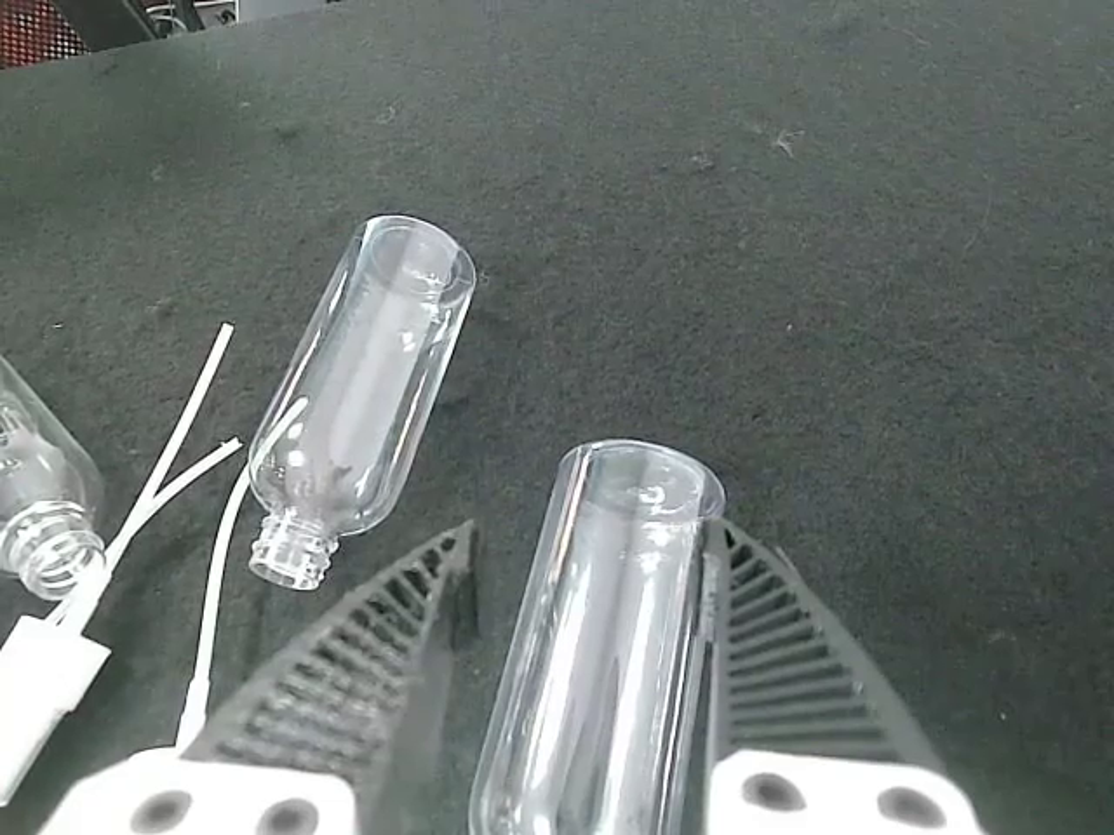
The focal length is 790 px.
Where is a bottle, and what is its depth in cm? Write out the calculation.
Pixel: (369, 364)
Edge pixels: (287, 373), (421, 436)
Size in the image = sqrt((421 - 287)^2 + (436 - 373)^2) = 148 px
Physical size: about 4.1 cm
Depth = focal length * physical size / size in the image = 790 * 4.1 / 148 = 21.9 cm
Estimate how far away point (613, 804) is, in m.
0.145
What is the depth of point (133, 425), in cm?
24.9
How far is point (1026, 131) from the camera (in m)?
0.260
